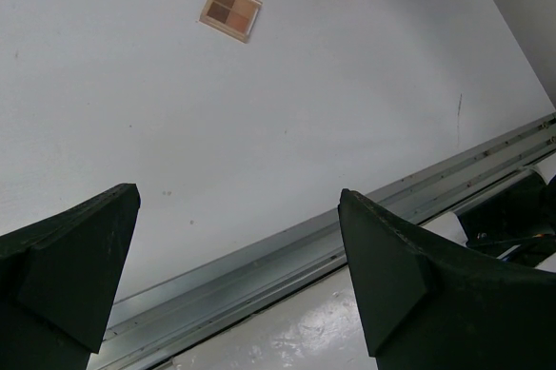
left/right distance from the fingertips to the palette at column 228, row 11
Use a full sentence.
The left-right offset of the palette at column 228, row 11 with respect to the end effector is 1 in to the left.
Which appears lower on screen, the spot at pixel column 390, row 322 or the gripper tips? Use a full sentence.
In the image, the spot at pixel column 390, row 322 appears lower than the gripper tips.
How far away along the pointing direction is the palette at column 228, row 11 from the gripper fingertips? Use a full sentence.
Only counting the approach direction, the palette at column 228, row 11 is forward of the fingertip plane by 15 in.
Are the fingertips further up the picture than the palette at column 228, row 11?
No.
